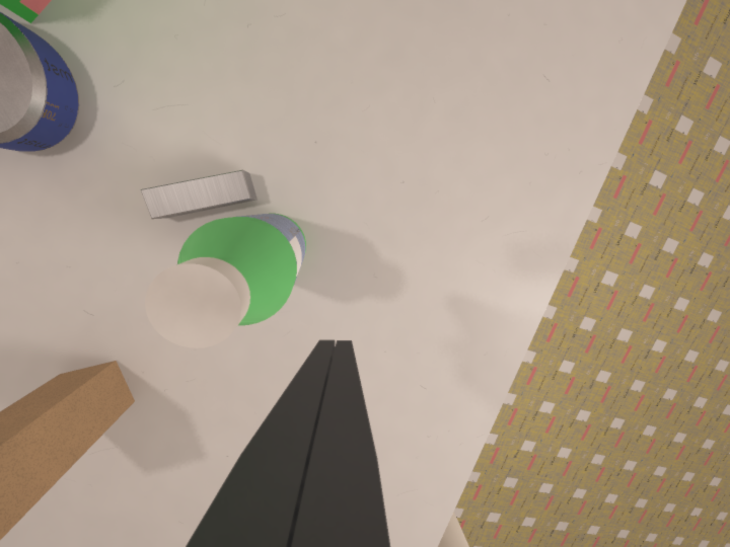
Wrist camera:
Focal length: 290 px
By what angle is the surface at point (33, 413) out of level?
90 degrees
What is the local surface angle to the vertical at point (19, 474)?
0 degrees
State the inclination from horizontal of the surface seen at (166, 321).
0 degrees
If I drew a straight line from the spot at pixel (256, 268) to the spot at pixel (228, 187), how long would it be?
13.3 centimetres
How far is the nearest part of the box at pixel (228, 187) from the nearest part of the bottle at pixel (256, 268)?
1.3 centimetres
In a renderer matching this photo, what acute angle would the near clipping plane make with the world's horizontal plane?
15 degrees
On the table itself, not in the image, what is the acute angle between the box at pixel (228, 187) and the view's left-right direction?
12 degrees
